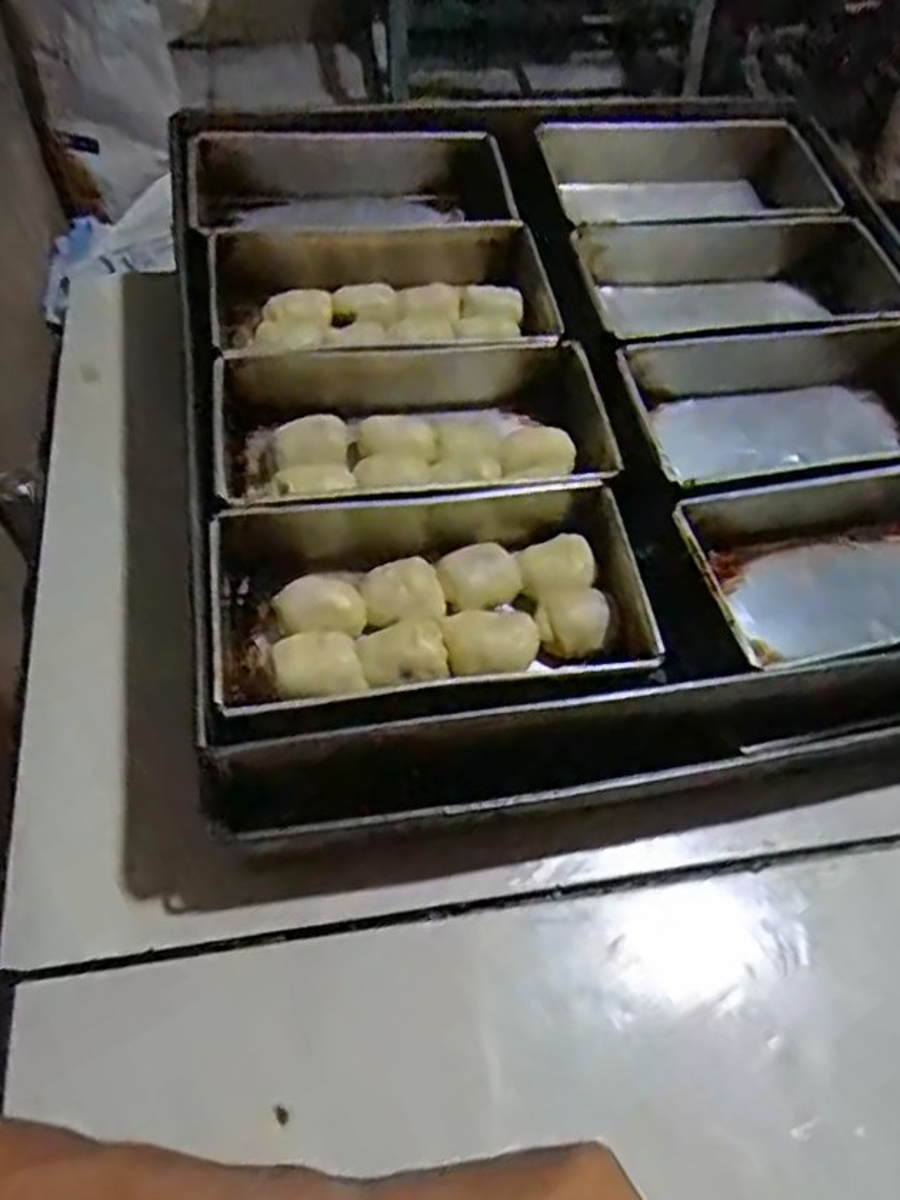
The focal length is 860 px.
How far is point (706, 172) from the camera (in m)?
0.59
